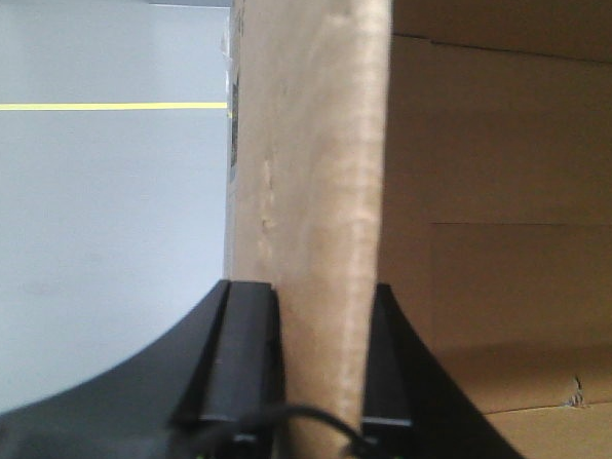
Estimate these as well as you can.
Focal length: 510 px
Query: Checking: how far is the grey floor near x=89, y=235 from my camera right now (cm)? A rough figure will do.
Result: 150 cm
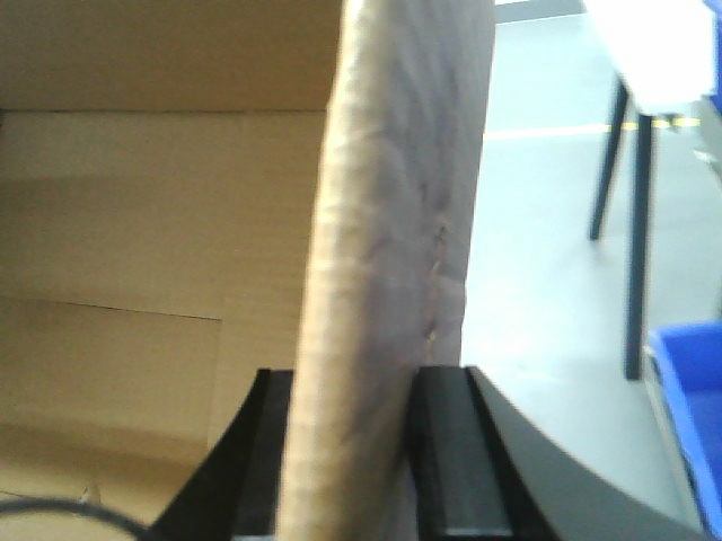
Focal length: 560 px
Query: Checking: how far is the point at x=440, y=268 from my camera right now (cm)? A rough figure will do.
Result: 14 cm
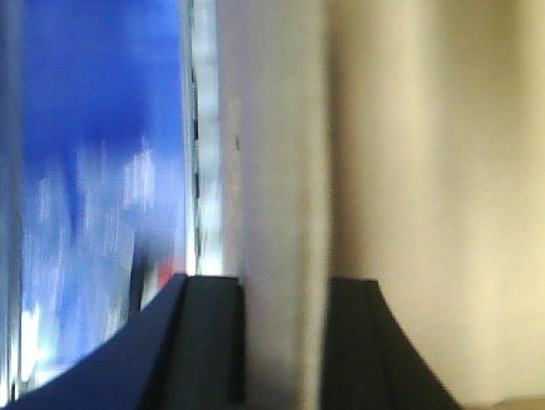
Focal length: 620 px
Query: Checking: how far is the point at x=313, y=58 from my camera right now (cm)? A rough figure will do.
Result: 8 cm
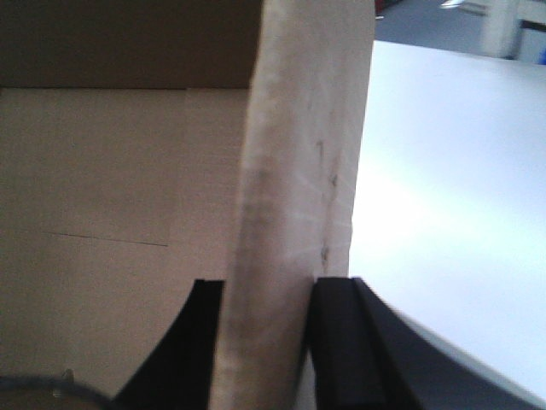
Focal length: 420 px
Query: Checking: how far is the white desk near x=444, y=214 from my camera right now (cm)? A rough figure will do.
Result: 58 cm
